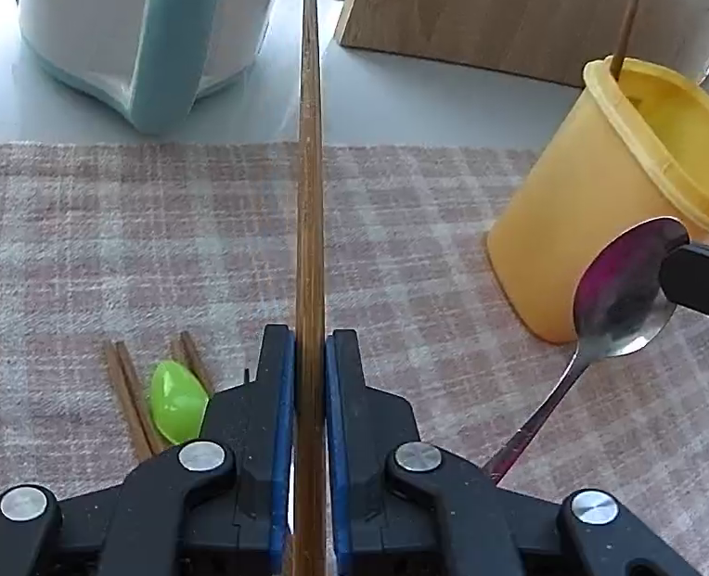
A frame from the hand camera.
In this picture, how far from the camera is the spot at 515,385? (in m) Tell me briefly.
The camera depth at the spot at 515,385 is 0.311m.
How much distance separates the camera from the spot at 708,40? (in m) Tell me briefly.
The spot at 708,40 appears at a camera distance of 0.600m.
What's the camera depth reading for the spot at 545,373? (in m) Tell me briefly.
The spot at 545,373 sits 0.325m from the camera.
